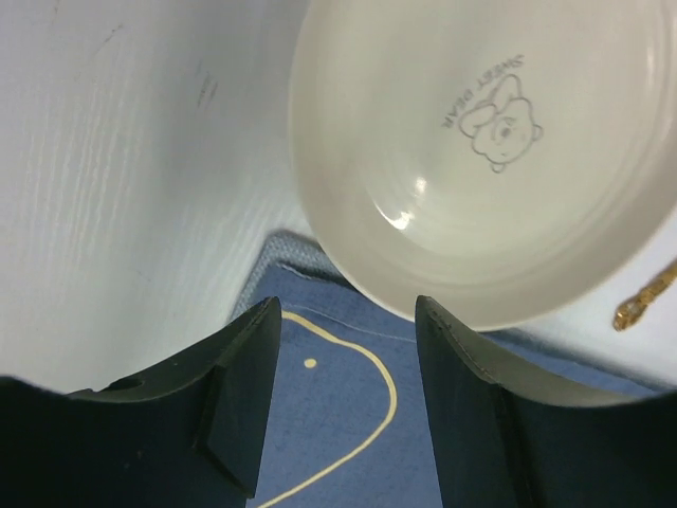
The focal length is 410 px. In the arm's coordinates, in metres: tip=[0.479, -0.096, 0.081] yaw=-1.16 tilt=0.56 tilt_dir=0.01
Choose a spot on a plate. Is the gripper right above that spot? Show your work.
Plate: pixel (476, 159)
Where the gripper would land: (320, 256)
Error right in the picture ≈ 0.077 m
Error up in the picture ≈ 0.044 m
Picture right, in the arm's axes = (cos(yaw), sin(yaw)) = (cos(-1.16), sin(-1.16)) = (0.399, -0.917)
Picture up, in the arm's axes = (-sin(yaw), cos(yaw)) = (0.917, 0.399)
Move = error right × picture right + error up × picture up = 0.077 × (0.399, -0.917) + 0.044 × (0.917, 0.399) = (0.071, -0.053) m
Target = tip + move = (0.479, -0.096) + (0.071, -0.053) = (0.550, -0.149) m
Distance to move = √(0.071² + (-0.053)²) = 0.089 m
Lined up (within 0.02 m)? 0.089 ≥ 0.02, so no
